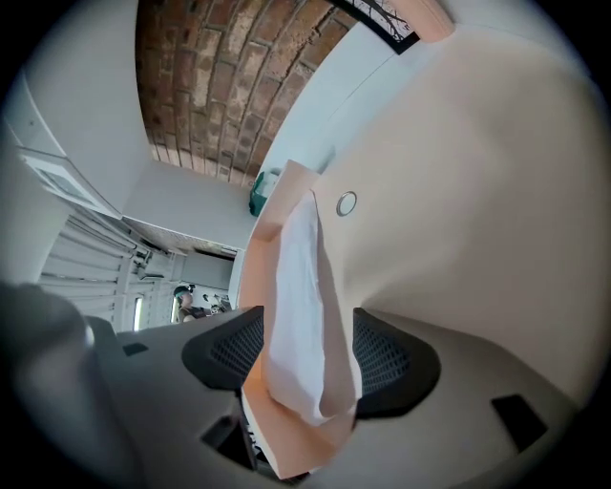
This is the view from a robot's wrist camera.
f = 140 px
Query: Distance of the white sheet at (296, 307) from the lens in centimetres? Answer in a sentence.
Result: The white sheet at (296, 307) appears at a camera distance of 16.9 cm.
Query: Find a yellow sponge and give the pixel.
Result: I don't see a yellow sponge.
